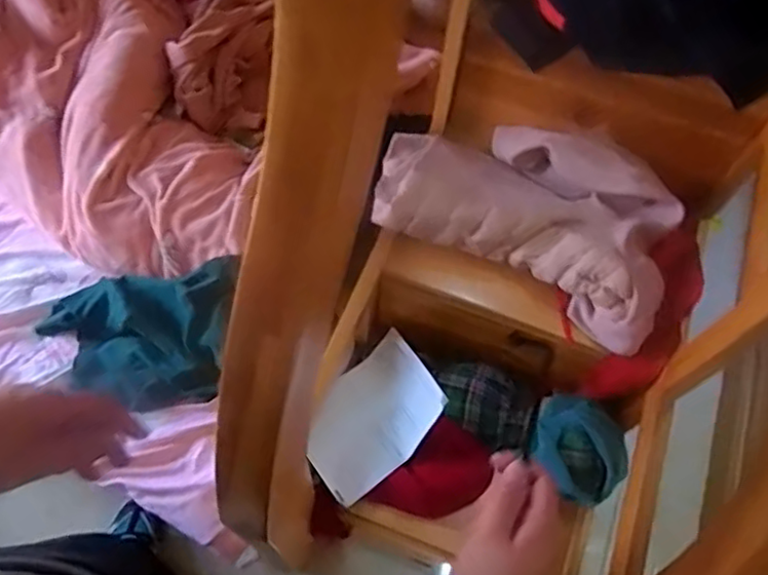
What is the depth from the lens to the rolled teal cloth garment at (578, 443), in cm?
113.8
